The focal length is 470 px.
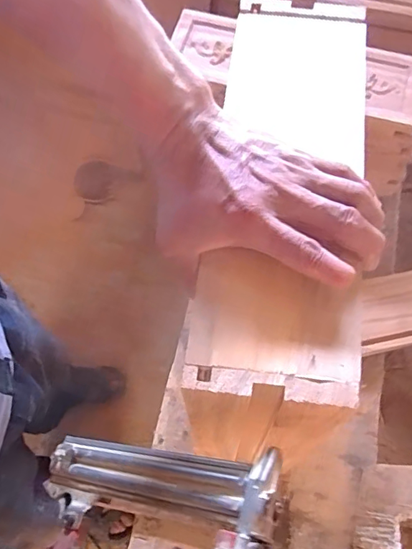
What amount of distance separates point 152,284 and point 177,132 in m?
1.215

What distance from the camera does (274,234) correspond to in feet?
0.997

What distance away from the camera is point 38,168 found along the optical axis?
6.115ft

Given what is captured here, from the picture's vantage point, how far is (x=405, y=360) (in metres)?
1.375

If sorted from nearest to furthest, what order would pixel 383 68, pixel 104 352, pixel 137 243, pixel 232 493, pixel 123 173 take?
pixel 232 493 < pixel 383 68 < pixel 104 352 < pixel 137 243 < pixel 123 173

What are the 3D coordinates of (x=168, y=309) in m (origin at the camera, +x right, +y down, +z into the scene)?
(-0.114, 0.120, 1.470)

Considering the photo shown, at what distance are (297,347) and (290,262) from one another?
2.15 inches

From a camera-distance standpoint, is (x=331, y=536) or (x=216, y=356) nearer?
(x=216, y=356)

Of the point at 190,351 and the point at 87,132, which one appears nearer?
the point at 190,351

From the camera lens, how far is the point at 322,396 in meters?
0.278

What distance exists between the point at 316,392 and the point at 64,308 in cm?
131.0

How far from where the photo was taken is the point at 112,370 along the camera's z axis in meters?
1.364

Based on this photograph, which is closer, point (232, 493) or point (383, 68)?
point (232, 493)

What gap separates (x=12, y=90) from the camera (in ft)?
6.647

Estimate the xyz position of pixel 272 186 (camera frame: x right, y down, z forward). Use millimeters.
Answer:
(42, -52, 311)

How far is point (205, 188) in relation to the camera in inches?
12.43

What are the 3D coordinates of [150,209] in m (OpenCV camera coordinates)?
(-0.183, -0.201, 1.647)

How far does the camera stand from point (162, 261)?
1.547m

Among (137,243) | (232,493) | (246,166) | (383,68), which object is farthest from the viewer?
(137,243)

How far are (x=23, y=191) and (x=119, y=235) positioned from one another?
18.25 inches

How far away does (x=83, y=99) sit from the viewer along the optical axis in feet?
6.366

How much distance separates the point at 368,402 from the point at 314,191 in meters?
0.443

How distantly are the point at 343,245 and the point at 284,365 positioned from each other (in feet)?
0.295
